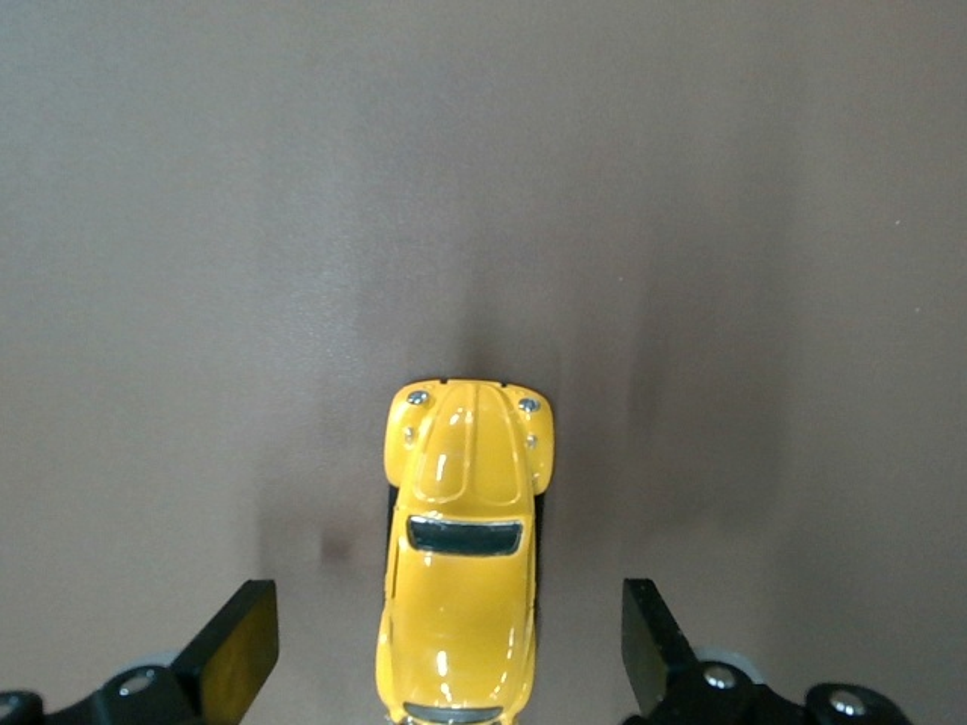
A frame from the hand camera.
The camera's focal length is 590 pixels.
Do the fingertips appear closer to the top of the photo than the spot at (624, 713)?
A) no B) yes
B
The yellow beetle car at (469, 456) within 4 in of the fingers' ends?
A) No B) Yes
B
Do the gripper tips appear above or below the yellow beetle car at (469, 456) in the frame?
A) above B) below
B
